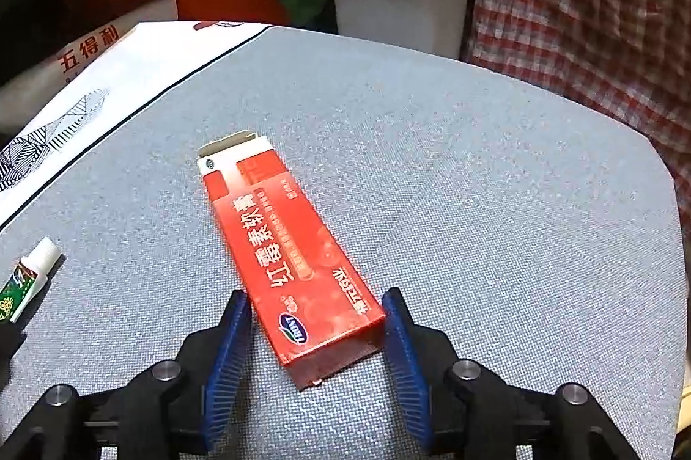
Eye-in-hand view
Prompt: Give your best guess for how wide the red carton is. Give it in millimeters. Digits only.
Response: 33

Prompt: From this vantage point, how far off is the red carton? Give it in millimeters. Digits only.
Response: 119

